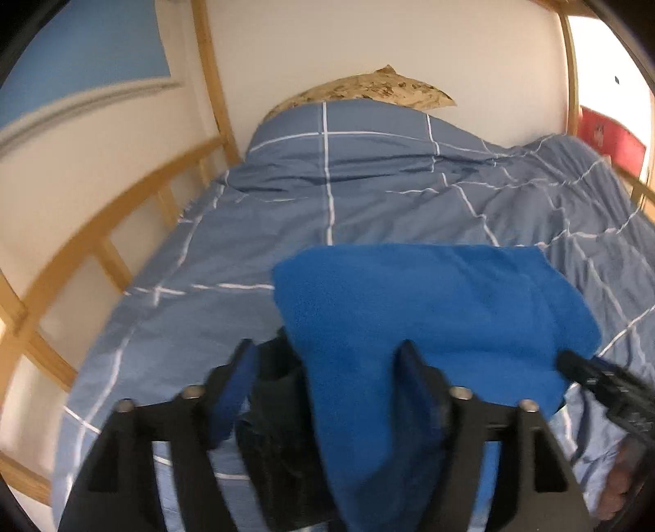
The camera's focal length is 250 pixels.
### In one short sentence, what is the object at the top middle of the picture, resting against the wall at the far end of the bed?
It is a tan patterned pillow.

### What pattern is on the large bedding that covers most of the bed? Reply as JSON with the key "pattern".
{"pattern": "white lines forming large checks"}

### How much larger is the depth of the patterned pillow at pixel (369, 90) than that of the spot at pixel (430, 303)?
481 millimetres.

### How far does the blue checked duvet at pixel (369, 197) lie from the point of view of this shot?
557 millimetres.

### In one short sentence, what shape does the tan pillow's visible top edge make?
It makes a low curved hump with pointed corners.

